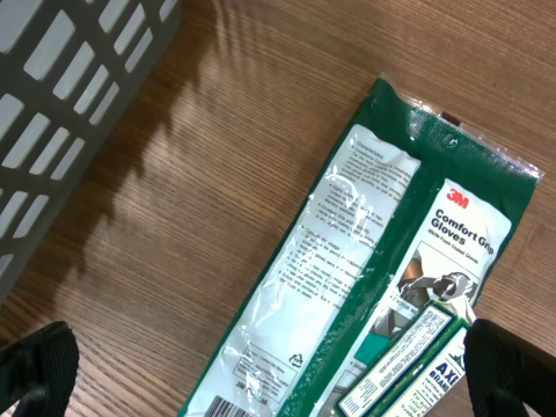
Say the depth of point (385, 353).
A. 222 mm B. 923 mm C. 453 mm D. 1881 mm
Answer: A
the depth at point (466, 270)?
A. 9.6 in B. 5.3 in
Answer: A
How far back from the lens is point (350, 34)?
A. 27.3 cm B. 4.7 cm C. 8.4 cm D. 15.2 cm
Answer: A
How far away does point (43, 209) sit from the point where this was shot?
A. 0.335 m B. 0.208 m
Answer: B
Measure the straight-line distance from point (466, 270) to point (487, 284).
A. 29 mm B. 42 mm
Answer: A
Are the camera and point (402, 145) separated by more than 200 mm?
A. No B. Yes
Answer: B
